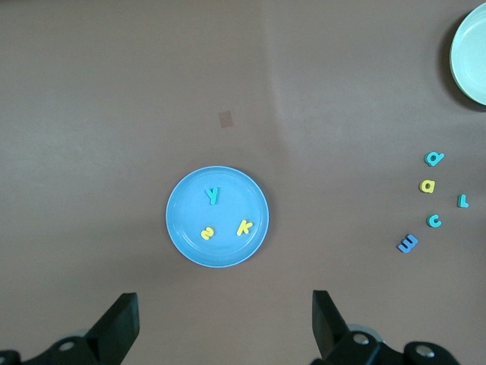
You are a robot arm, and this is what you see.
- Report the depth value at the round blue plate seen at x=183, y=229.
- 582 mm
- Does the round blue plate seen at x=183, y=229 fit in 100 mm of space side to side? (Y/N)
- N
